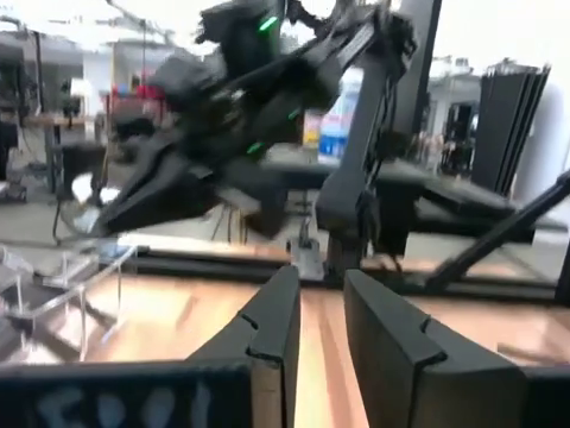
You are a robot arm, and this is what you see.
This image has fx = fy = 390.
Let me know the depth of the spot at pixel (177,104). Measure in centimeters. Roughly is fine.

It's about 30 centimeters away.

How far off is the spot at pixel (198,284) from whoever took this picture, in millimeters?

Depth: 565 millimeters.

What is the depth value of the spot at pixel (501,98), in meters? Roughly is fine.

About 3.57 meters.

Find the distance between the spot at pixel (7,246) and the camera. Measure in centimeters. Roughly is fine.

258 centimeters, roughly.

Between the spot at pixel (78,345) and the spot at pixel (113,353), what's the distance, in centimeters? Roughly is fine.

About 3 centimeters apart.

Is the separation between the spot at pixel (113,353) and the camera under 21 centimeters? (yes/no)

no

